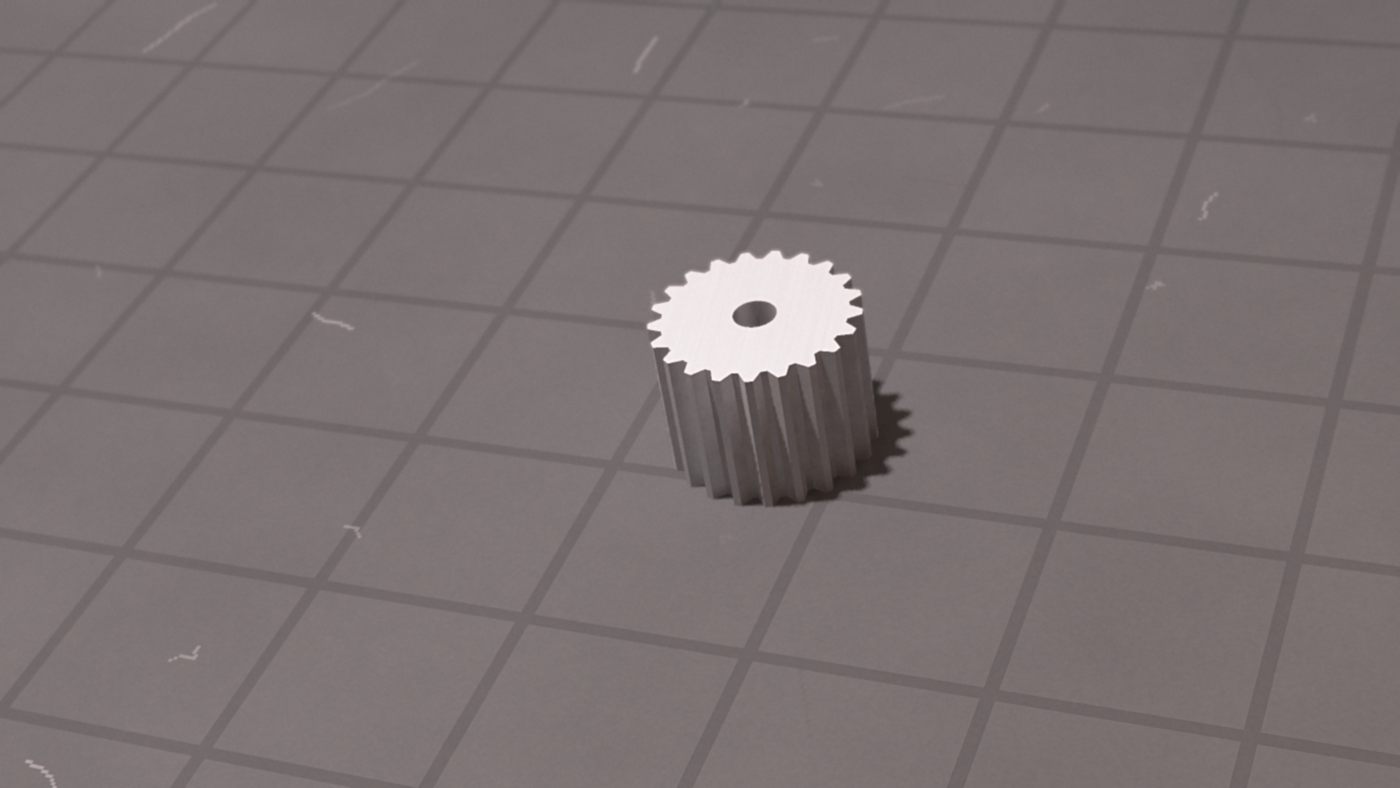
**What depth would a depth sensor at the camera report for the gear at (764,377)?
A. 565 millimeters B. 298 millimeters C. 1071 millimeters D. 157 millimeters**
B

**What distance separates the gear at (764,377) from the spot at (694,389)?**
9 millimeters

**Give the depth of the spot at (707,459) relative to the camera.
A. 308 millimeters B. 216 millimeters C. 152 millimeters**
A

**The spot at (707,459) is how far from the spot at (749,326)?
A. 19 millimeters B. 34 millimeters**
A

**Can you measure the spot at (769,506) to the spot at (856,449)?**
15 millimeters

